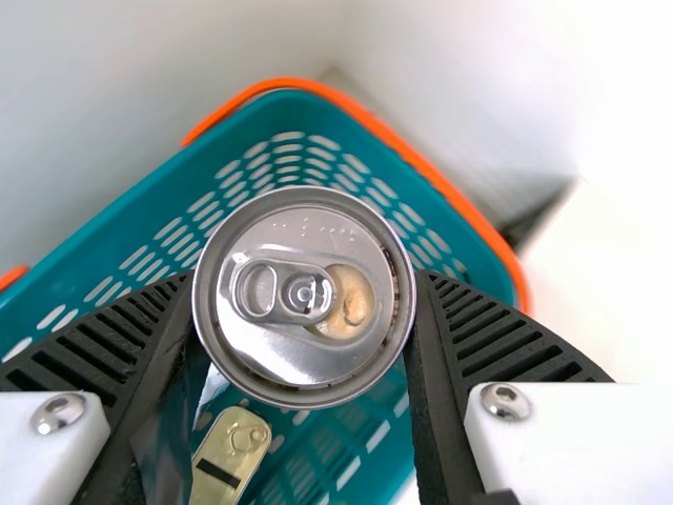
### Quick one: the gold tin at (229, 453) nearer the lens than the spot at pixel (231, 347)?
Nope.

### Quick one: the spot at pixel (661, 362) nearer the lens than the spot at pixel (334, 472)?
Nope.

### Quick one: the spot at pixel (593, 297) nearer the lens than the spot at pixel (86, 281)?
Nope.

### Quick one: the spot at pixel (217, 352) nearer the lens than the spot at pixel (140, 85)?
Yep.

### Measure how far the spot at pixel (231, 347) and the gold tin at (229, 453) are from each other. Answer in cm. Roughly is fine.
My estimate is 33 cm.

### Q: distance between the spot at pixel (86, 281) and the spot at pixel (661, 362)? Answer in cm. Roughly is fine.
About 49 cm apart.

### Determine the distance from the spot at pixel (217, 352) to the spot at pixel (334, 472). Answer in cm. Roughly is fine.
About 26 cm apart.

